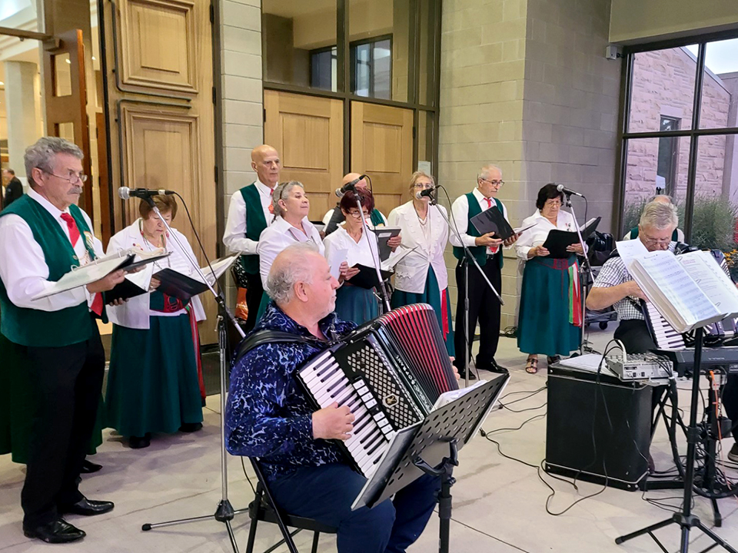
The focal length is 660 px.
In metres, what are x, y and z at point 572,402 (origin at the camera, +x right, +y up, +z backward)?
(0.97, -0.61, -3.18)

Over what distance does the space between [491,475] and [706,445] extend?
984 mm

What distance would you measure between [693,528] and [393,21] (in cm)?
538

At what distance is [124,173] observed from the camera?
4.69 m

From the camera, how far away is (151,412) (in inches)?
141

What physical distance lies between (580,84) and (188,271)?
520cm

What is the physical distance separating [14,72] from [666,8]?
646 centimetres

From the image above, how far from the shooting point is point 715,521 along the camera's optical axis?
278 centimetres

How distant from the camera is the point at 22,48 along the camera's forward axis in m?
5.88

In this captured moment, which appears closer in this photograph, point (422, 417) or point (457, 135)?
point (422, 417)

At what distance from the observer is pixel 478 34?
6631mm

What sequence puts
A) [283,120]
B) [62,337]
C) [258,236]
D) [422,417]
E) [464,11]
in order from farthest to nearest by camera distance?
1. [464,11]
2. [283,120]
3. [258,236]
4. [62,337]
5. [422,417]

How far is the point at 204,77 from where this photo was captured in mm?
5032

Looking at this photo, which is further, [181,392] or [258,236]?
[258,236]

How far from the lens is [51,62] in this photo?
4.83m

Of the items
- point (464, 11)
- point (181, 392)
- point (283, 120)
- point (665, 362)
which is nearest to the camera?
point (665, 362)

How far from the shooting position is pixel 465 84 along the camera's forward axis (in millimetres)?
6799

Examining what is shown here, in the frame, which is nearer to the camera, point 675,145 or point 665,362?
point 665,362

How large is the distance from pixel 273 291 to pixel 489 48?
5293 mm

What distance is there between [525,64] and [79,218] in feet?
15.7

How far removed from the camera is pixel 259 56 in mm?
5257

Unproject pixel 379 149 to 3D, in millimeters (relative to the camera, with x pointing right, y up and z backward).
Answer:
(102, 1248, -6485)

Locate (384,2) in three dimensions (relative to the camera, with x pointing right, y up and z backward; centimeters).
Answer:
(15, 270, -650)
